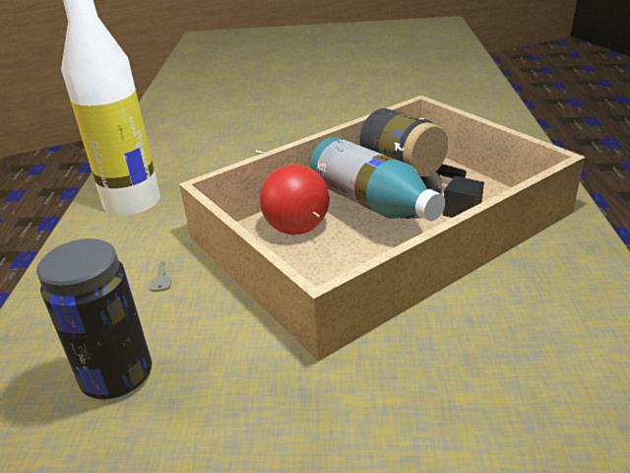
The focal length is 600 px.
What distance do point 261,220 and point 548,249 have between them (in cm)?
33.6

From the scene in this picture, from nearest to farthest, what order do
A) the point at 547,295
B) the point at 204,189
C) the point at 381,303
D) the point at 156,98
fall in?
1. the point at 381,303
2. the point at 547,295
3. the point at 204,189
4. the point at 156,98

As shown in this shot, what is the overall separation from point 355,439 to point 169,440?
0.491ft

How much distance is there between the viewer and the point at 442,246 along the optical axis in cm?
58.4

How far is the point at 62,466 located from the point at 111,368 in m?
0.082

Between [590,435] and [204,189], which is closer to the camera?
[590,435]

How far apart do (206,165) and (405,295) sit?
419 mm

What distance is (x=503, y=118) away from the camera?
952mm

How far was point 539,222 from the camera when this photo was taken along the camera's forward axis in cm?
68.1

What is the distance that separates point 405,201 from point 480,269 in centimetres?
11.1

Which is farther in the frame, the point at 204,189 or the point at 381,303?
the point at 204,189

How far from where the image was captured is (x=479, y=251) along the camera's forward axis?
630 mm

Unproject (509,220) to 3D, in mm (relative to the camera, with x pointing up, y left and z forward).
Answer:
(17, -207, 638)

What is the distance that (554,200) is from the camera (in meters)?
0.679

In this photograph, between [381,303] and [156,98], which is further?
[156,98]

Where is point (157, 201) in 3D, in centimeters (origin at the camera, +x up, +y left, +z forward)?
(4.6, 21.0, 79.7)

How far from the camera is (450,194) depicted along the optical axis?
0.705m

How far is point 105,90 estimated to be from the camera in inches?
26.96

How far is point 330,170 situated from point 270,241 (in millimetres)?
109

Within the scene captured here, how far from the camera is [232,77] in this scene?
3.887ft

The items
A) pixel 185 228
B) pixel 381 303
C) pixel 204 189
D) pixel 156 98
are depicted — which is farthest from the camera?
pixel 156 98

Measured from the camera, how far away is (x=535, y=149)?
718mm

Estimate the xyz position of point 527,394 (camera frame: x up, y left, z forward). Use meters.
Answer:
(-0.132, -0.177, 0.501)
